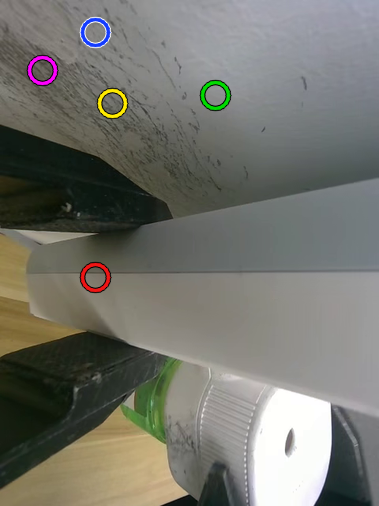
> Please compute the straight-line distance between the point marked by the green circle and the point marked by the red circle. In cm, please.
5.2
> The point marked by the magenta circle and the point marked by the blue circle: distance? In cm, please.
2.7
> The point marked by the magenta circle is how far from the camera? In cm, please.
8.9
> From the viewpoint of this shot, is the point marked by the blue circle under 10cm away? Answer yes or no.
yes
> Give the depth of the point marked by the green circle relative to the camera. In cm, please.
7.4
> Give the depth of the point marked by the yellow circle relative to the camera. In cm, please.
9.0
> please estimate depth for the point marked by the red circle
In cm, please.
7.5
